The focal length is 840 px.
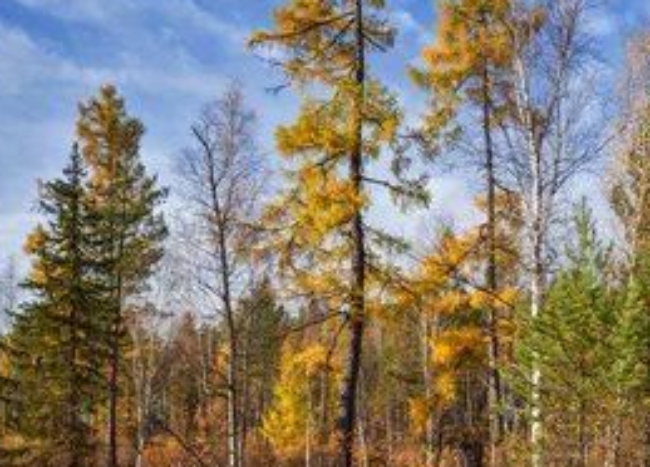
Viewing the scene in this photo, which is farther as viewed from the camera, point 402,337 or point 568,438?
point 402,337

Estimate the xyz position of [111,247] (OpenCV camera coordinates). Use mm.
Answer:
(-6254, 525, 26379)

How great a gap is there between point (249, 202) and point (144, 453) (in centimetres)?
1365

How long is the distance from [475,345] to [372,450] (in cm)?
716

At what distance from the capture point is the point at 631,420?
13.2 m

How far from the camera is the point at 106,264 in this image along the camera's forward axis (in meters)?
25.6

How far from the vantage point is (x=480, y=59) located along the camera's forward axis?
21.7m

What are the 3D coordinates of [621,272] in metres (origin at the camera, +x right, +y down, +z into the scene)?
(6.15, 0.78, 16.98)

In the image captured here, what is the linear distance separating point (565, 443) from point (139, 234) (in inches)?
753

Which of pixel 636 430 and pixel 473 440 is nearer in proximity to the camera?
pixel 636 430

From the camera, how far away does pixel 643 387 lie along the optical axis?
14068mm

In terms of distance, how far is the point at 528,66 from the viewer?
17.1m

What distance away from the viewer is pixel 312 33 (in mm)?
21615

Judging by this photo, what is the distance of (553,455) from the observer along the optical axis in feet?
44.9

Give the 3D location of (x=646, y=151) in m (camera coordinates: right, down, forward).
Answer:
(7.01, -1.79, 18.09)

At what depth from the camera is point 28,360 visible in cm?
2665

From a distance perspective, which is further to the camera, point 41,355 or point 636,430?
point 41,355

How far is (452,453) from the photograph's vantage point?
55.5 ft

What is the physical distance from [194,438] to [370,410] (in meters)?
19.1

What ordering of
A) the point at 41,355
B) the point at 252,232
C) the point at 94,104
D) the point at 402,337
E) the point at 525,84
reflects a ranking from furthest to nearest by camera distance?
the point at 402,337 > the point at 94,104 > the point at 41,355 > the point at 252,232 > the point at 525,84

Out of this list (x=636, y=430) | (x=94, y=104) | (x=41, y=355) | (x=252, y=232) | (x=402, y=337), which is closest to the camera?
(x=636, y=430)

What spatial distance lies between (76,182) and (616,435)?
18294mm

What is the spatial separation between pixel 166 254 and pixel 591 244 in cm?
2010
